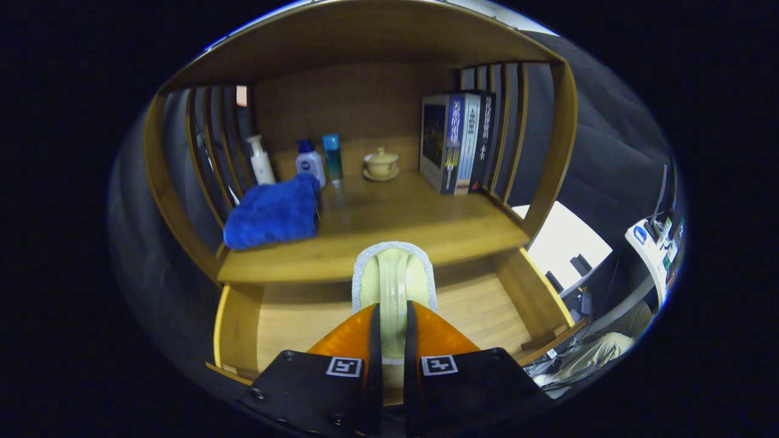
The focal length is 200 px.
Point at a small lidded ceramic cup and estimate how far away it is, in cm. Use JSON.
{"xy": [381, 163], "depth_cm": 42.4}
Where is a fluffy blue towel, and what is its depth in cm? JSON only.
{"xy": [274, 212], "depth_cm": 26.7}
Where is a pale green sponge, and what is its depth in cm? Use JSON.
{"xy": [394, 283], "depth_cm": 13.8}
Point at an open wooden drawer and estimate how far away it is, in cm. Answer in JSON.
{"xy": [292, 322], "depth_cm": 26.5}
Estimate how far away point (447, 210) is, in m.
0.37
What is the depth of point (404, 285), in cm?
13.7
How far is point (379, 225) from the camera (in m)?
0.33
